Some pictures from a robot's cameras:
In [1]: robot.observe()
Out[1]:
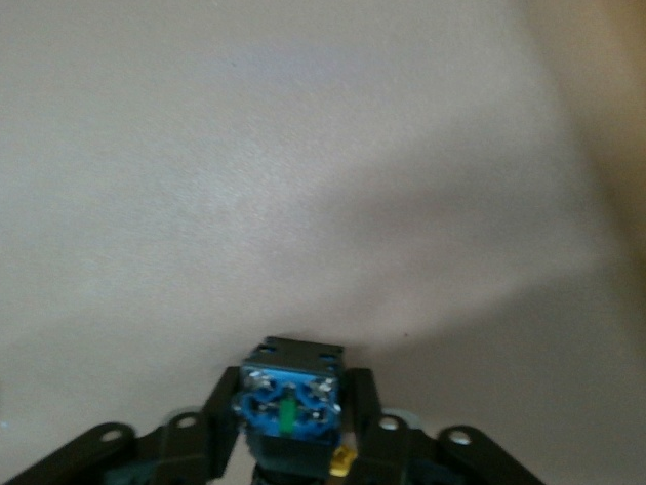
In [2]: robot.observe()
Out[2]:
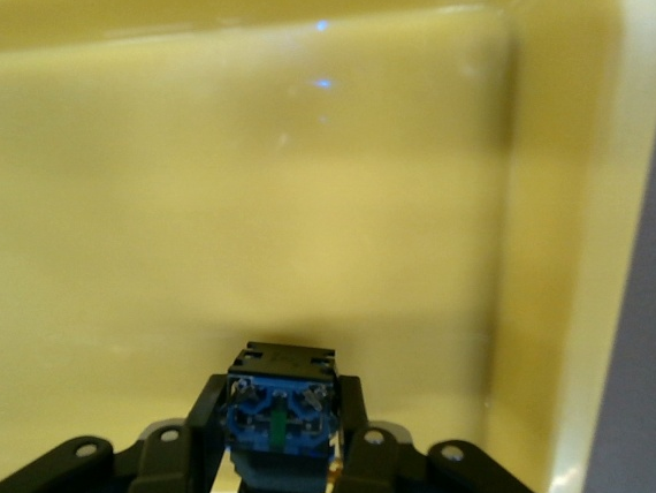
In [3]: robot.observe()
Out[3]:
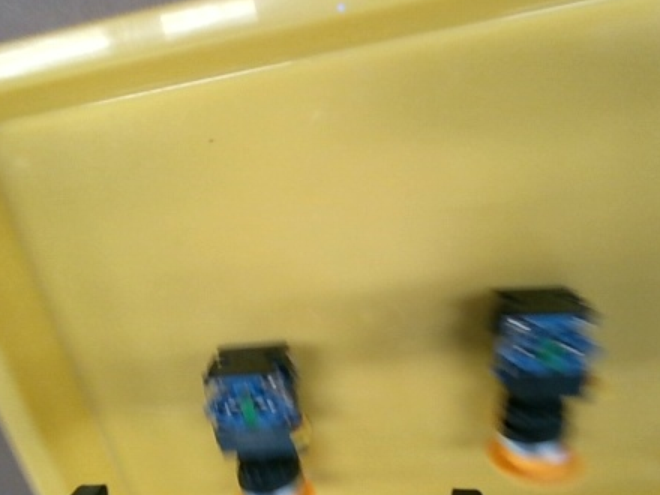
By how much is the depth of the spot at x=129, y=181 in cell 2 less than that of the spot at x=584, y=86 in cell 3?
0.068 meters

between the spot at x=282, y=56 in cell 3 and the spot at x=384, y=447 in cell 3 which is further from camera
the spot at x=384, y=447 in cell 3

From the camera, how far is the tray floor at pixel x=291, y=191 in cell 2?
0.150 meters

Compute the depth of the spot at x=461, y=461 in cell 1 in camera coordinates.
0.098 meters

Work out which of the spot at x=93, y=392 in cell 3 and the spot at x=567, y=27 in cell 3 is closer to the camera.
the spot at x=567, y=27 in cell 3

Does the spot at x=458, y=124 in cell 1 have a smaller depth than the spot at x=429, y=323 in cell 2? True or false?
true

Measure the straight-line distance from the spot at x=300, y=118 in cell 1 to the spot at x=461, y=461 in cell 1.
0.121 meters

